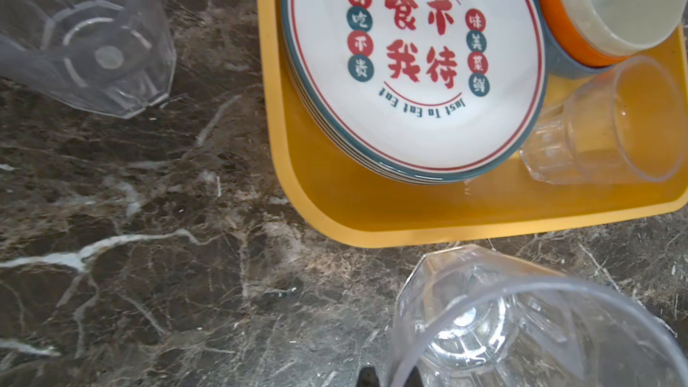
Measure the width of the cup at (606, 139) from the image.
about 7.4 cm

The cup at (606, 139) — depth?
about 21.5 cm

